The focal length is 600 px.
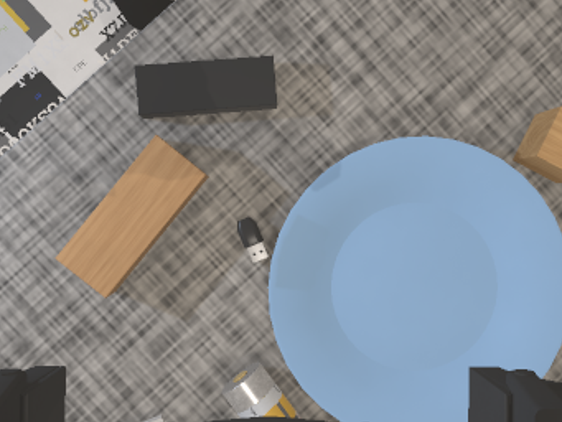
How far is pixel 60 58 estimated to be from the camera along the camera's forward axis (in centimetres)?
108.2

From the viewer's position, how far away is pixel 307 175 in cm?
43.4

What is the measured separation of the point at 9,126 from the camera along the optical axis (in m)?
1.078

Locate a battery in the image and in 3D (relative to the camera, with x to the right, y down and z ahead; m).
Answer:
[257,394], at (-0.015, 0.123, 0.401)

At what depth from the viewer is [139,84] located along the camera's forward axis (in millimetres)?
408

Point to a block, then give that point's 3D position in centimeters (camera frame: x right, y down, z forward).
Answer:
[132,216], at (-9.9, 0.4, 39.9)

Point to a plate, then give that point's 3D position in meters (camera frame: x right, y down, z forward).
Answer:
(416,282), at (0.098, 0.052, 0.434)

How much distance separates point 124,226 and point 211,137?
0.292ft

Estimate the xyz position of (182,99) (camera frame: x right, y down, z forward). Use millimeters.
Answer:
(-67, -76, 410)

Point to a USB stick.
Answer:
(251,239)

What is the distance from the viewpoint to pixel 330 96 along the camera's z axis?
1.424 feet

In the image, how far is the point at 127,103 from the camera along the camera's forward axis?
42.7 cm

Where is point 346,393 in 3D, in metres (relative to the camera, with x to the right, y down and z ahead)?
(0.046, 0.128, 0.420)

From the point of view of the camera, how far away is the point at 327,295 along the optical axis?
1.409 feet

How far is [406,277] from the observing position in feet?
1.422
